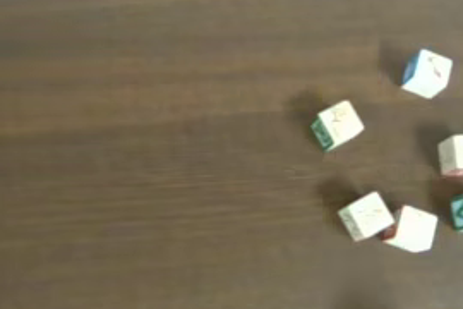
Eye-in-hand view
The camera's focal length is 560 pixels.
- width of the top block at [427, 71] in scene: 0.038 meters
